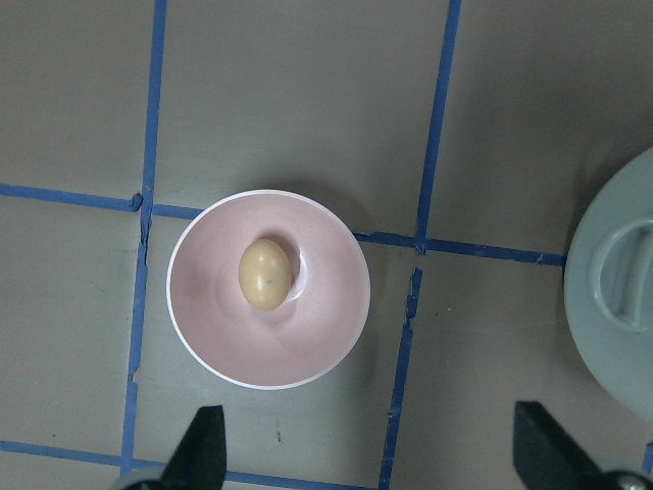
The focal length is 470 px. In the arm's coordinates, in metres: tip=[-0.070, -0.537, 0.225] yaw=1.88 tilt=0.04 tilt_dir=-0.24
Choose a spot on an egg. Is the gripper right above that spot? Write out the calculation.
Egg: at (263, 267)
Where the gripper would land: (350, 286)
Offset right in the picture ≈ -0.067 m
Offset up in the picture ≈ 0.014 m
Picture right, in the arm's axes = (cos(yaw), sin(yaw)) = (cos(1.88), sin(1.88)) = (-0.304, 0.953)
Picture up, in the arm's axes = (-sin(yaw), cos(yaw)) = (-0.953, -0.304)
Move = offset right · picture right + offset up · picture up = -0.067 · (-0.304, 0.953) + 0.014 · (-0.953, -0.304) = (0.007, -0.068) m
Target = tip + move = (-0.070, -0.537) + (0.007, -0.068) = (-0.063, -0.605) m
Length of the move = √(0.007² + (-0.068)²) = 0.068 m
Lined up (within 0.02 m)? 0.068 ≥ 0.02, so no
